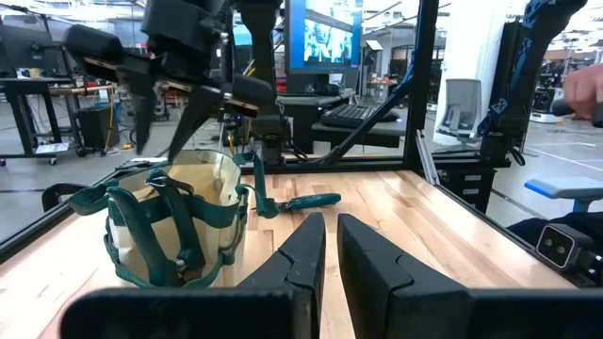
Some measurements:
Give me the difference in range between the spot at x=357, y=204 and the spot at x=442, y=282, the first being farther. -> By about 48.9 cm.
Is the spot at x=68, y=234 in front of the spot at x=37, y=153, as seen from the camera? True or false? -> True
Does the spot at x=485, y=184 lie farther from the camera than the spot at x=486, y=248? True or false? -> True
depth of the spot at x=383, y=311 -> The depth is 6.3 cm.
dist the spot at x=68, y=234 to the spot at x=442, y=282? -> It's about 54.5 cm.
